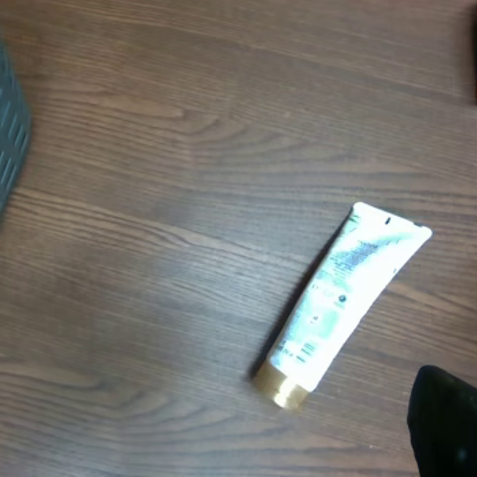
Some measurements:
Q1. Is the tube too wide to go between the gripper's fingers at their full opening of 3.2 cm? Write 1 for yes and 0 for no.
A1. 1

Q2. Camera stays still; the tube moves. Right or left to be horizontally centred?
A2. Left

